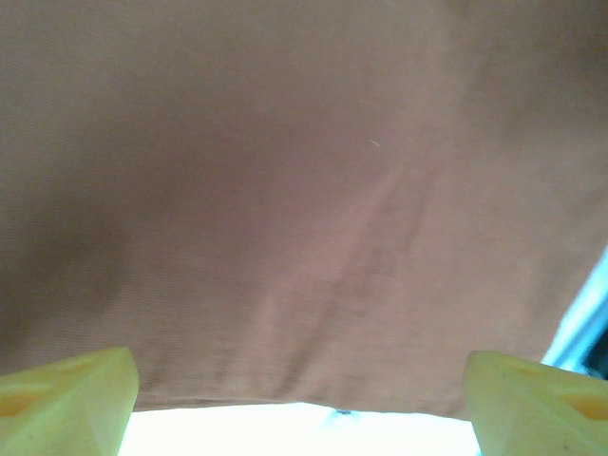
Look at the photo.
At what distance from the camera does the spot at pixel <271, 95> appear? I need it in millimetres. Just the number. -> 126
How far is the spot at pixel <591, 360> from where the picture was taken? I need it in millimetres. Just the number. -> 239
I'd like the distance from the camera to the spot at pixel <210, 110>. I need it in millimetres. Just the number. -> 120
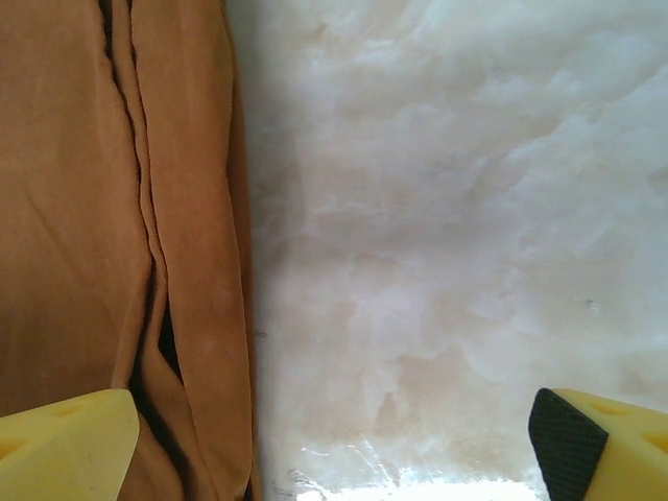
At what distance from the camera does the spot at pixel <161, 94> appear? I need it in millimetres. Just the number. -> 200
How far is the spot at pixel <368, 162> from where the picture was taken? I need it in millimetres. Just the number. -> 195
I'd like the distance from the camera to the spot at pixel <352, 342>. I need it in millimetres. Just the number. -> 191
